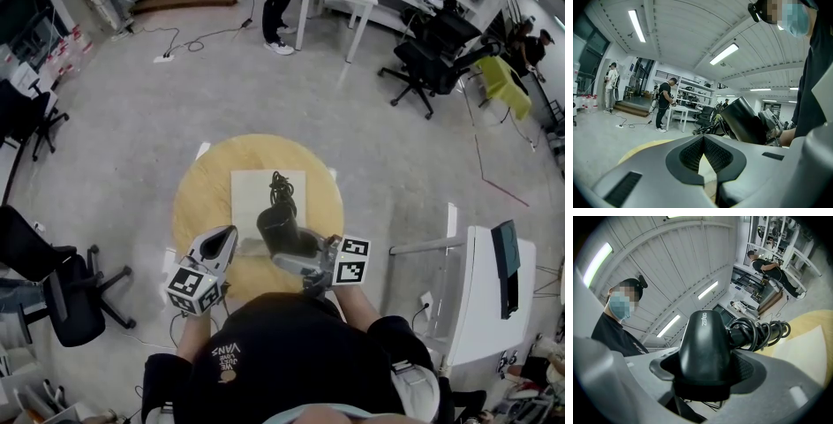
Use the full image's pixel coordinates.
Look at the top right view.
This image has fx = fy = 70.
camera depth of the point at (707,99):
4.1 meters.
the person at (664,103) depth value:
1.6 meters.
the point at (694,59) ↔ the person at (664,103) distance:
2.5 meters.
